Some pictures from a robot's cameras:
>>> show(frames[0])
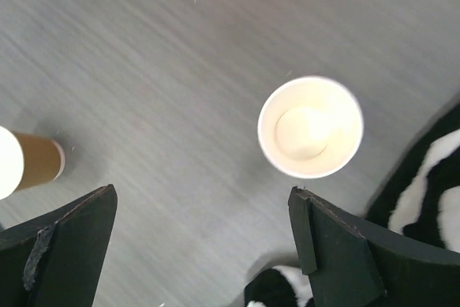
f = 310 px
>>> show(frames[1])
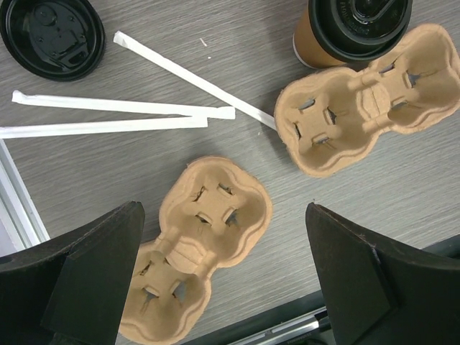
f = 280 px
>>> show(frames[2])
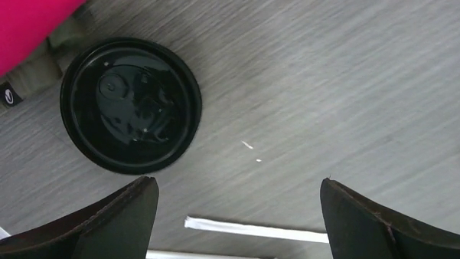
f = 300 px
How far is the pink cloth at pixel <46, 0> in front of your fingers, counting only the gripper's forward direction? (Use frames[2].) 7.6 cm
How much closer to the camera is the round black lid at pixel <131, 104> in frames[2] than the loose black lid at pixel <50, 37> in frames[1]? 7.5 cm
